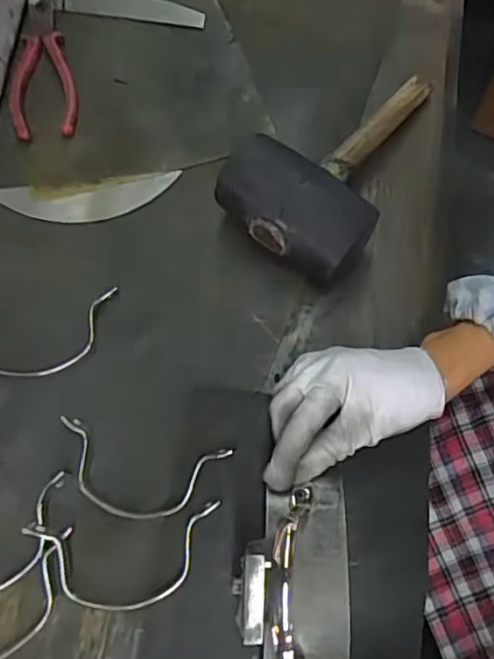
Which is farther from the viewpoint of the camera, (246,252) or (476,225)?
(476,225)

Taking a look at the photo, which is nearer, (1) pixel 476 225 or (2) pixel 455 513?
(2) pixel 455 513

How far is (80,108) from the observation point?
0.505 m

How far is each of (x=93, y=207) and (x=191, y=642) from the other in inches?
13.01

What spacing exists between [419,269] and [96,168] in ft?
0.933

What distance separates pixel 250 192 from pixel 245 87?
150mm

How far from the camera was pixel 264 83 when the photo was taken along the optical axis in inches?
20.30

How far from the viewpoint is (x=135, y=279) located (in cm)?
46.1

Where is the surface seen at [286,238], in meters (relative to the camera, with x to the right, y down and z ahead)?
(0.031, -0.068, 0.423)

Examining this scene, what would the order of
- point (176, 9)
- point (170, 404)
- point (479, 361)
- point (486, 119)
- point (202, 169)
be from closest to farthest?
1. point (479, 361)
2. point (170, 404)
3. point (202, 169)
4. point (176, 9)
5. point (486, 119)

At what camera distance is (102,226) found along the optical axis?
1.567 feet

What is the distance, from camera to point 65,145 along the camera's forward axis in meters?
0.502

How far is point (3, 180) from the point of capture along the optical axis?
0.490 m

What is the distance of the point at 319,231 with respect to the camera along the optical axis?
0.410 metres

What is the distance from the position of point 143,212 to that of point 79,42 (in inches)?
7.22

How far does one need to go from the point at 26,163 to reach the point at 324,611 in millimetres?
408

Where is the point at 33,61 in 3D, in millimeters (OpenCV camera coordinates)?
(-185, -237, 521)

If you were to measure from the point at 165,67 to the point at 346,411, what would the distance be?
1.170 ft

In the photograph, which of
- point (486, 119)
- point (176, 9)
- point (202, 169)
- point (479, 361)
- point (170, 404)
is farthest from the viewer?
point (486, 119)

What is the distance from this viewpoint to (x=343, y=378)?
371mm

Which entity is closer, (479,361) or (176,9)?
(479,361)

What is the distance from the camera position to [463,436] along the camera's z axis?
0.452 metres

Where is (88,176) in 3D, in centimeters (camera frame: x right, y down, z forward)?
(-13.0, -13.0, 49.6)
